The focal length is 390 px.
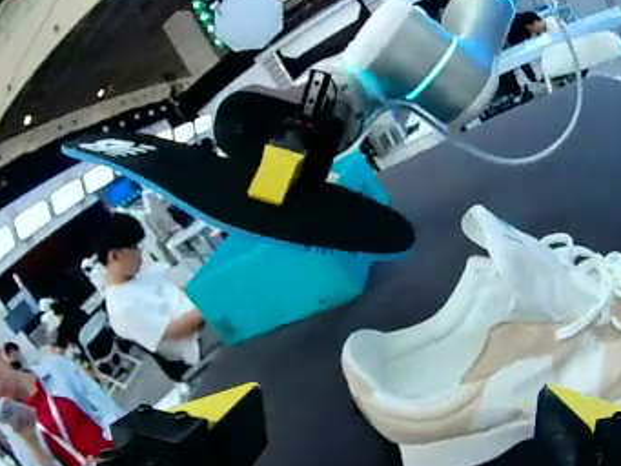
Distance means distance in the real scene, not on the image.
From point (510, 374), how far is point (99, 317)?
4.437 m

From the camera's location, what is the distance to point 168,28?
265.38 inches

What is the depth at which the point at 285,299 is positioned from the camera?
0.602 m

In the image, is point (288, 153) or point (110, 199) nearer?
point (288, 153)

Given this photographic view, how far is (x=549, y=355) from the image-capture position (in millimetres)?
179

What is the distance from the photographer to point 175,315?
158.7cm

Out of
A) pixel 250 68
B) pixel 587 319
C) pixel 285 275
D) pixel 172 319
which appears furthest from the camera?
pixel 250 68

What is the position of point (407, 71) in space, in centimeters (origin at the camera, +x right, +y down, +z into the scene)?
(9.5, -17.2, 37.5)

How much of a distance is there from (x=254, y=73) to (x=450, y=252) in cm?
739.7

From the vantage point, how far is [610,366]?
17.0 centimetres

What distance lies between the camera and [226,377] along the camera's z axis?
601 millimetres

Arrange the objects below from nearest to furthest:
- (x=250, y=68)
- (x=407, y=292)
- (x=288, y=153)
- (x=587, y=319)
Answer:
1. (x=587, y=319)
2. (x=288, y=153)
3. (x=407, y=292)
4. (x=250, y=68)

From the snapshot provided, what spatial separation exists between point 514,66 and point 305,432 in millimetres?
2083

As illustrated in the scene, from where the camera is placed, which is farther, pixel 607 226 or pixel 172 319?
pixel 172 319

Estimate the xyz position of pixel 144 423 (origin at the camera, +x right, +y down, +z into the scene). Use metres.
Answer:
(-0.042, 0.043, 0.078)

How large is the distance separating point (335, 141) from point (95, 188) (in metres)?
7.062

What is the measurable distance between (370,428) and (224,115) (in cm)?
31.3

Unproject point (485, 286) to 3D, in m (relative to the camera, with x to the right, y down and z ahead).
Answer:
(0.121, 0.038, 0.248)

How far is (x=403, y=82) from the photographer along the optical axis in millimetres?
383

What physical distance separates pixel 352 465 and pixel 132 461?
0.297 meters

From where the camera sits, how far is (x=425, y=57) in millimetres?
365

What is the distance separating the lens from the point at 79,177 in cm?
599.4

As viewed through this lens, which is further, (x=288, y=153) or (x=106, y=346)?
(x=106, y=346)
